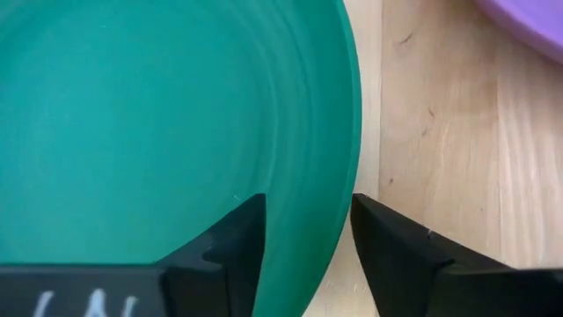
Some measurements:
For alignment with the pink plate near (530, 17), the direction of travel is right.
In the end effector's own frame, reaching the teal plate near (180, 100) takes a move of 61 millimetres to the left, 36 millimetres up and 45 millimetres forward.
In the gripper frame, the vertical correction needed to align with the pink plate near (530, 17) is 70 millimetres up.
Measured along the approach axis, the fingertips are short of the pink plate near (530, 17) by 21 millimetres.
